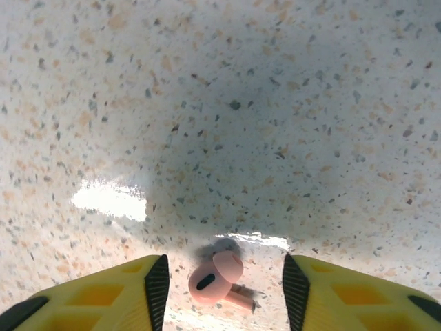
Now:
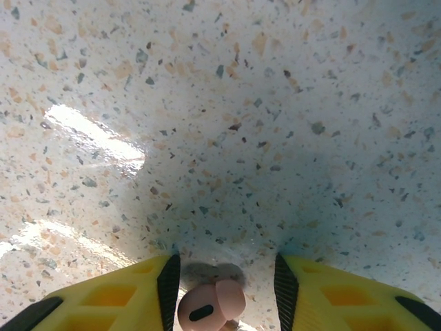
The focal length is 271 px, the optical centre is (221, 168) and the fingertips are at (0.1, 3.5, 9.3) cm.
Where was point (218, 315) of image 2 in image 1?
[220, 280]
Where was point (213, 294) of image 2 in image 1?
[213, 266]
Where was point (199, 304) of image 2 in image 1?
[203, 275]
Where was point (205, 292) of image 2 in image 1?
[207, 265]
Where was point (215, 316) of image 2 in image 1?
[218, 281]
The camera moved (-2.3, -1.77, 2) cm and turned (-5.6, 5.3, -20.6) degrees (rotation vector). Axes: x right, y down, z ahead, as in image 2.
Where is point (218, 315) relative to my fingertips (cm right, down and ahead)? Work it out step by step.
Match in image 1: (220, 280)
Lens distortion: small
Corrected for the turn = (220, 280) rotated by (5.6, -5.3, 20.6) degrees = (162, 240)
Parallax in y = 240 - 315 = -75 px
Pixels from centre = 240 - 168 = 72 px
Depth = (focal length * move down - pixels from centre * move ahead) / parallax = (271 * (-1.77) - 72 * 2) / (-75) = (-479.67 - 144) / (-75) = -623.67 / (-75) = 8.3 cm
Right of the camera = (x - centre x) * depth / focal length = (218 - 221) * 8.3 / 271 = -0.1 cm
Down from the camera = (y - centre y) * depth / focal length = (315 - 168) * 8.3 / 271 = 4.5 cm
Offset = (right, down, depth) - fingertips = (-0.1, 4.5, 8.3) - (0.1, 3.5, 9.3) = (-0.2, 1.0, -1.0) cm
Between the fingers? yes
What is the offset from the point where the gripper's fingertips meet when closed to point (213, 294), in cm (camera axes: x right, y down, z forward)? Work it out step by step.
Match in image 1: (213, 266)
Lens distortion: small
Corrected for the turn = (213, 266) rotated by (5.6, -5.3, 20.6) degrees = (160, 225)
Parallax in y = 225 - 294 = -69 px
Pixels from centre = 225 - 168 = 57 px
Depth = (focal length * move down - pixels from centre * move ahead) / parallax = (271 * (-1.77) - 57 * 2) / (-69) = (-479.67 - 114) / (-69) = -593.67 / (-69) = 8.6 cm
Right of the camera = (x - centre x) * depth / focal length = (213 - 221) * 8.6 / 271 = -0.3 cm
Down from the camera = (y - centre y) * depth / focal length = (294 - 168) * 8.6 / 271 = 4.0 cm
Offset = (right, down, depth) - fingertips = (-0.3, 4.0, 8.6) - (0.1, 3.5, 9.3) = (-0.4, 0.5, -0.7) cm
Between the fingers? yes
